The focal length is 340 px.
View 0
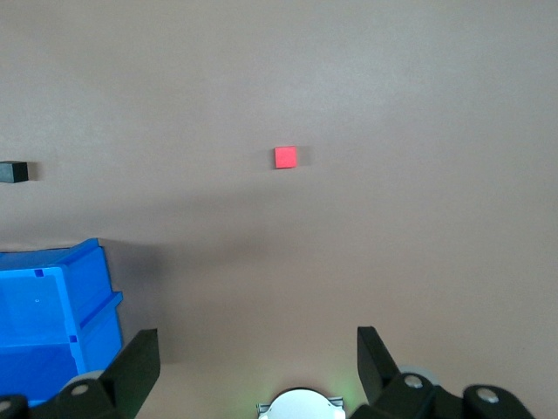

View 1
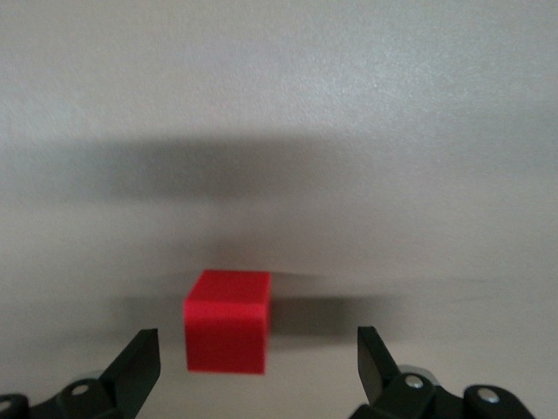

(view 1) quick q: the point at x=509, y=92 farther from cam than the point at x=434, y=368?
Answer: no
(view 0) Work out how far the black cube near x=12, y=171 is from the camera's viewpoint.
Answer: Estimated at 23.4 inches.
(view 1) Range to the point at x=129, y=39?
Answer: Maybe 5.7 inches.
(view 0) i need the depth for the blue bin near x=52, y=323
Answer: The blue bin near x=52, y=323 sits about 27.0 inches away.
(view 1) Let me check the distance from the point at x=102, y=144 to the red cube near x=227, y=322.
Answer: Close to 4.0 inches.
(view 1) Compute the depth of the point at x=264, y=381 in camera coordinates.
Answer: I'd estimate 7.3 inches.
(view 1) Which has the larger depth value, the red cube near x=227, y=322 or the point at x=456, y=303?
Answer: The point at x=456, y=303 is more distant.
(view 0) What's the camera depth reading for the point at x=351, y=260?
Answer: Estimated at 25.4 inches.
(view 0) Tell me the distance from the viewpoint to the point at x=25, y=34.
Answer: Estimated at 22.7 inches.
